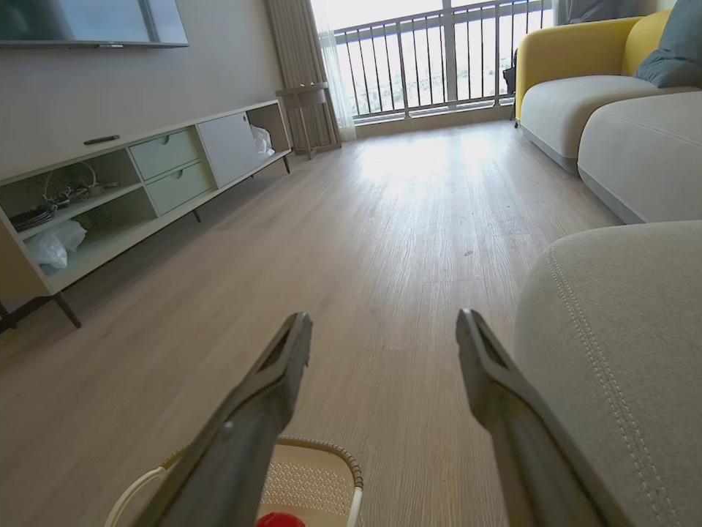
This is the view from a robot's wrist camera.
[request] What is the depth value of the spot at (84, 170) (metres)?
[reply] 1.45 m
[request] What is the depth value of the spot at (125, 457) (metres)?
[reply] 0.75 m
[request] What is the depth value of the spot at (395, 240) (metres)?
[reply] 1.35 m
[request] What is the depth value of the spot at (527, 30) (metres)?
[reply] 2.89 m
